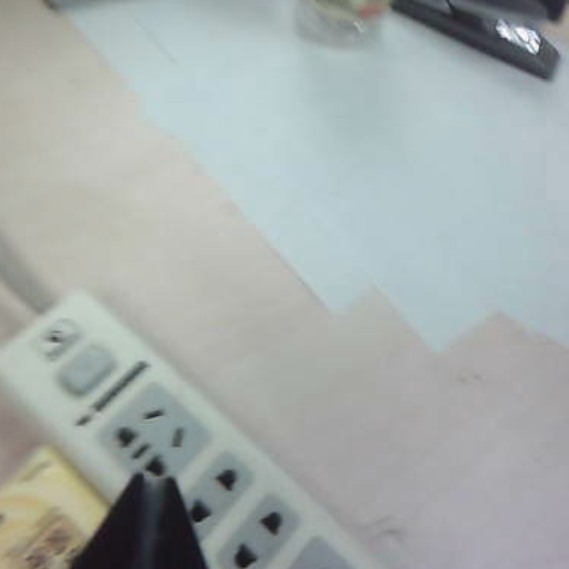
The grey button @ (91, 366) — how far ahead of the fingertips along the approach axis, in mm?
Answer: 157 mm
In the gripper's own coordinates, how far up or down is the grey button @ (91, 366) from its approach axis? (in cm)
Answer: 11.8 cm down
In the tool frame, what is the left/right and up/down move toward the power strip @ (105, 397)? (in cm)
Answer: 4.0 cm to the left; 12.5 cm down
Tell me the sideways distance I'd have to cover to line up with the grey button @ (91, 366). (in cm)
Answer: 4.7 cm to the left
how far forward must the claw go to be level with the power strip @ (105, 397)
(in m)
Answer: 0.147 m
